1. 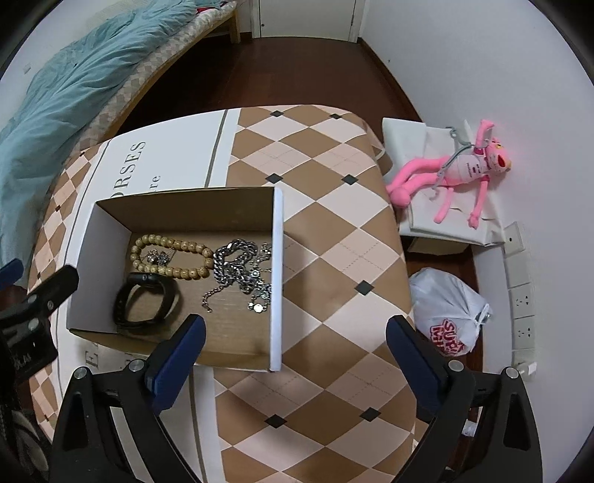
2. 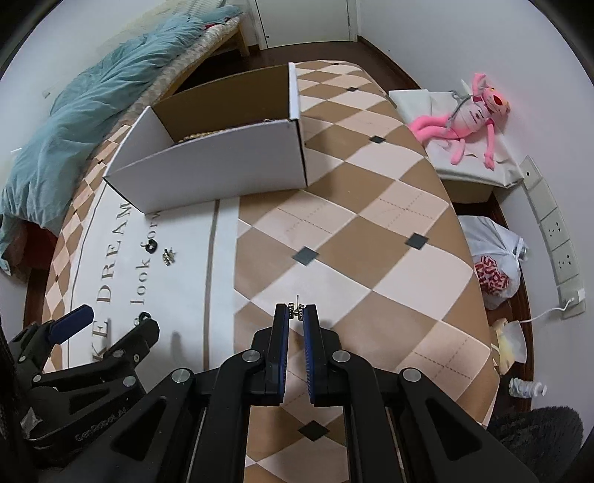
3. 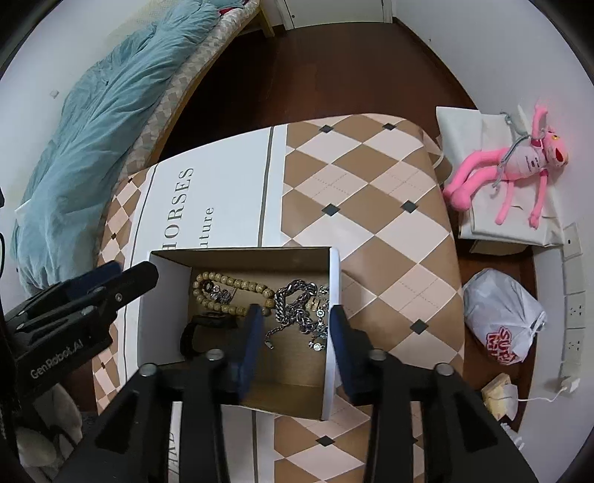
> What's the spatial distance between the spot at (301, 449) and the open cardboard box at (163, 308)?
Somewhere around 0.203 m.
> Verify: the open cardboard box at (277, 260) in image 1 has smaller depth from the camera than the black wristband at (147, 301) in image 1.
Yep
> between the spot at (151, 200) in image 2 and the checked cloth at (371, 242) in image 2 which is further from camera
It would be the spot at (151, 200) in image 2.
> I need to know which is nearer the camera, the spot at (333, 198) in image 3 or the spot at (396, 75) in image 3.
The spot at (333, 198) in image 3 sits closer.
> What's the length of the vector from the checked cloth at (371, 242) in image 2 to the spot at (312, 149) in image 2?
roughly 0.111 m
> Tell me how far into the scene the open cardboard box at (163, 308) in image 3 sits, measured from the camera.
Around 0.202 m.
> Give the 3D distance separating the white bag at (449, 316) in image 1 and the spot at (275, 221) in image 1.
Roughly 0.544 m in a straight line.
